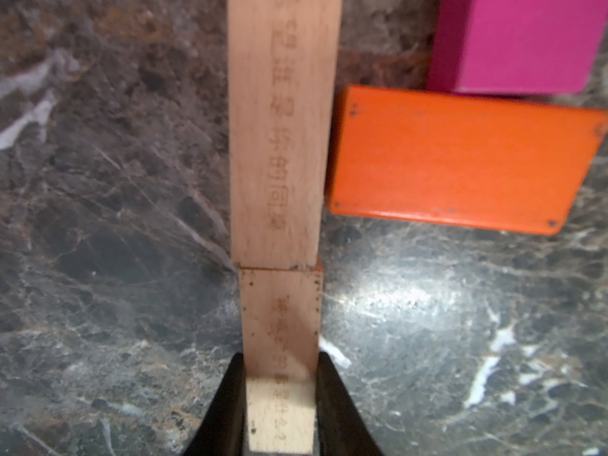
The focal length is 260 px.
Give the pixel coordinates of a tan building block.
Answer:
(279,324)

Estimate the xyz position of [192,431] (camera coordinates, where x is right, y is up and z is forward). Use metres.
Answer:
(-0.052, -0.089, 0.117)

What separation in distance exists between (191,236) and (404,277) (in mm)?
75

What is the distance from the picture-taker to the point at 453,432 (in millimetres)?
120

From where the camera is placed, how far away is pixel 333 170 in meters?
0.066

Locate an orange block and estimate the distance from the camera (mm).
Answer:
[456,161], 66 mm

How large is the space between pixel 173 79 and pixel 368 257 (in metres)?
0.079

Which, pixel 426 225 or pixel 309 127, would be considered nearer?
pixel 309 127

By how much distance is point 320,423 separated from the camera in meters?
0.087

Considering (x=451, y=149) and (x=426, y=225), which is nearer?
(x=451, y=149)

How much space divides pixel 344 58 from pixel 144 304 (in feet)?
0.337

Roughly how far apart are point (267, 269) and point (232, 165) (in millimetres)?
29

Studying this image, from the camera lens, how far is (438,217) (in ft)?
0.232

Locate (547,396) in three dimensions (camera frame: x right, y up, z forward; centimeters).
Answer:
(9.7, -6.4, 11.5)

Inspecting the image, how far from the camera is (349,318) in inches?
3.87

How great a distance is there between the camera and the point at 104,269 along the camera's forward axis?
8.7 centimetres

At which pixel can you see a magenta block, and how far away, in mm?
(514, 43), 58 mm

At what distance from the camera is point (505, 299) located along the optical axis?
0.098m

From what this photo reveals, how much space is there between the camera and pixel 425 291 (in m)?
0.096

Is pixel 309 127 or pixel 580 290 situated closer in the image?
pixel 309 127
